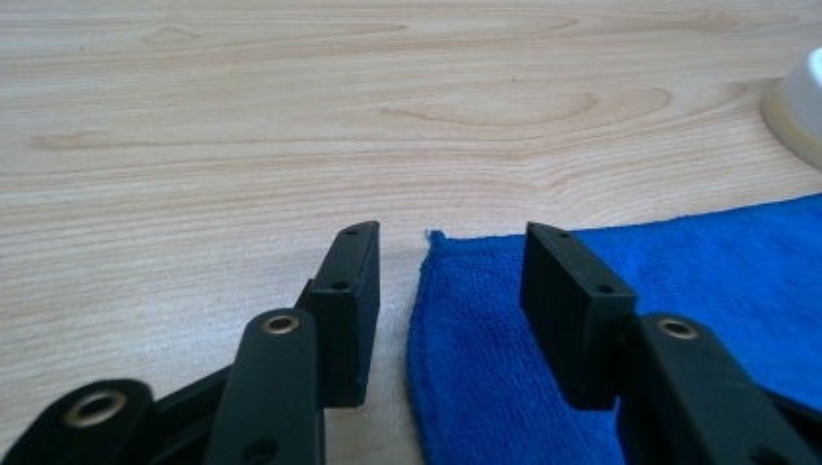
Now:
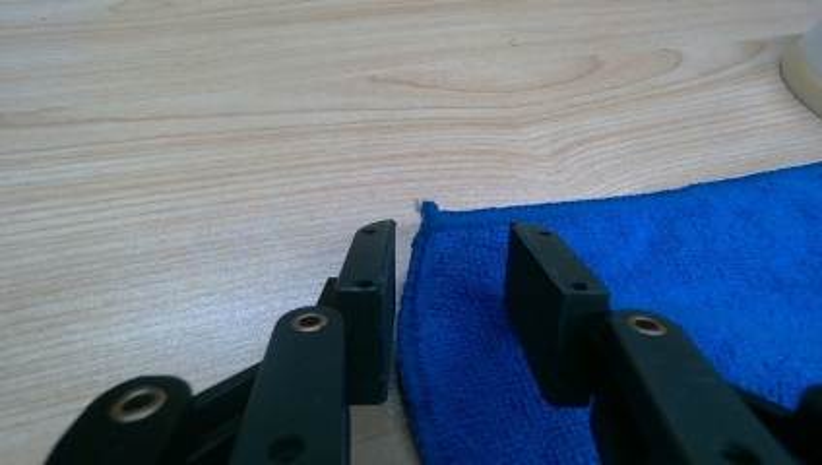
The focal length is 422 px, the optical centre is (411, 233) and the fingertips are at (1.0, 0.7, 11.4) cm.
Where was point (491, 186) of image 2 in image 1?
[493, 214]
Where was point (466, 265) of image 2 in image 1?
[470, 288]
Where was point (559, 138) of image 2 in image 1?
[556, 170]
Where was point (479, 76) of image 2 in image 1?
[483, 110]
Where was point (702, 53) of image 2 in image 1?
[690, 93]
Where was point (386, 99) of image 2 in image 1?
[397, 130]
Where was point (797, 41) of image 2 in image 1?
[778, 84]
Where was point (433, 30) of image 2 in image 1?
[441, 65]
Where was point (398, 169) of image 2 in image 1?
[407, 196]
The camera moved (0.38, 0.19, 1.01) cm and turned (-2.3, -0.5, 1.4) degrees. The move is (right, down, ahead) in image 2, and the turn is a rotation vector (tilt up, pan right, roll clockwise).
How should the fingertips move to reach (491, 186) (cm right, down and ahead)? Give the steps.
Match in image 1: (493, 214)
Lens distortion: small, but the shift is too small to rely on once the turn is undone
Estimated depth ≈ 13.6 cm
Right of the camera = (x − centre x) × depth ÷ focal length = (491 − 411) × 13.6 ÷ 422 = 2.6 cm
Down from the camera = (y − centre y) × depth ÷ focal length = (186 − 233) × 13.6 ÷ 422 = -1.5 cm
Offset = (right, down, depth) − fingertips = (2.6, -1.5, 13.6) − (1.0, 0.7, 11.4) = (1.6, -2.2, 2.2) cm
Is that point where the fingertips would close? no
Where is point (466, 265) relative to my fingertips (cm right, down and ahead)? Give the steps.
Match in image 1: (470, 288)
Lens distortion: small, but the shift is too small to rely on once the turn is undone
Estimated depth ≈ 10.8 cm
Right of the camera = (x − centre x) × depth ÷ focal length = (466 − 411) × 10.8 ÷ 422 = 1.4 cm
Down from the camera = (y − centre y) × depth ÷ focal length = (265 − 233) × 10.8 ÷ 422 = 0.8 cm
Offset = (right, down, depth) − fingertips = (1.4, 0.8, 10.8) − (1.0, 0.7, 11.4) = (0.4, 0.1, -0.6) cm
Is that point where the fingertips would close? yes
